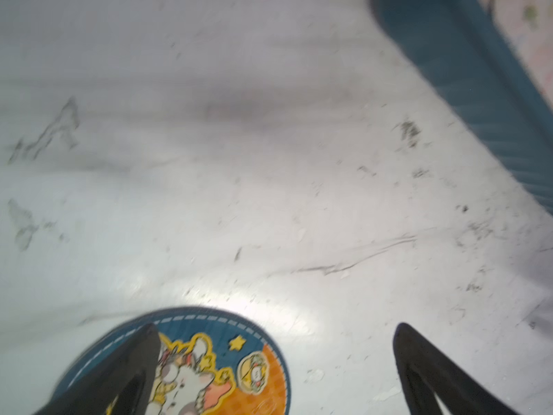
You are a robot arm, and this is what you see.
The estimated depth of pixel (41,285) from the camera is 147 millimetres.
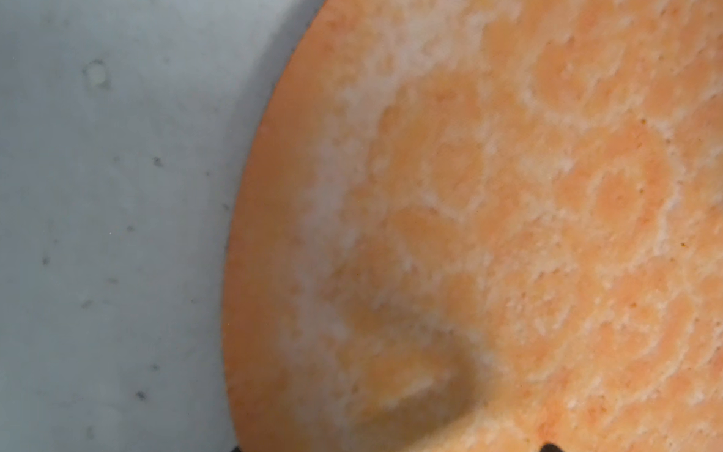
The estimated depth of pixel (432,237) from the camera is 89 millimetres.
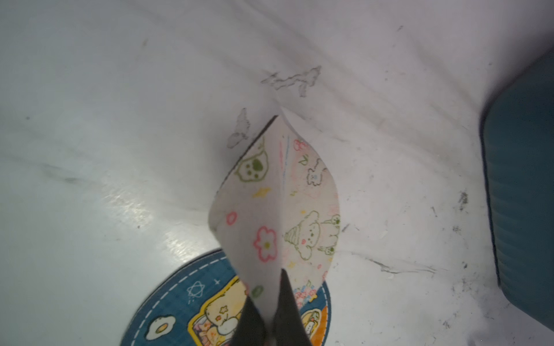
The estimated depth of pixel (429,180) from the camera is 208 millimetres.
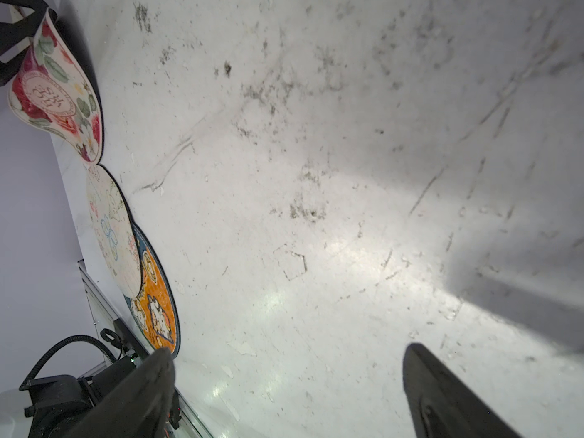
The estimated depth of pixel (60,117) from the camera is 332 millimetres.
